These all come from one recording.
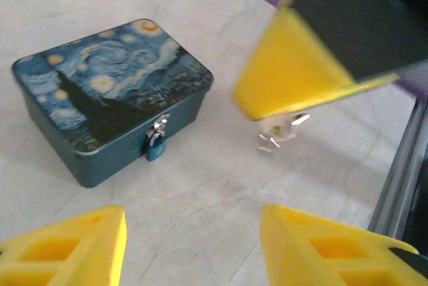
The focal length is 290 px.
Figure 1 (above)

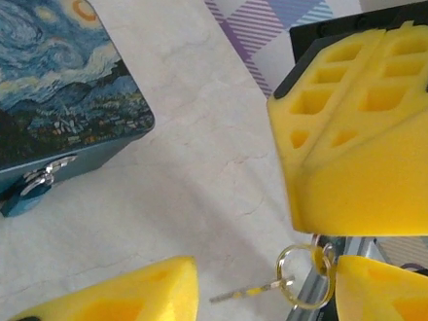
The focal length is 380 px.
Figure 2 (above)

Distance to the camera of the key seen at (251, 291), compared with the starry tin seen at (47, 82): farther.
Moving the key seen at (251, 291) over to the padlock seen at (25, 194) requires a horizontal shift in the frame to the left.
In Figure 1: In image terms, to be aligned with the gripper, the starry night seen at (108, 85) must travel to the right.
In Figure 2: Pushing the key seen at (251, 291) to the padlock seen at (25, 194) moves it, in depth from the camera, closer
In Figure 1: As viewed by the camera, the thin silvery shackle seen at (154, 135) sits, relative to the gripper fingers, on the left.
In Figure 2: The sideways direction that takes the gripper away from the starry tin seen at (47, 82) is right.
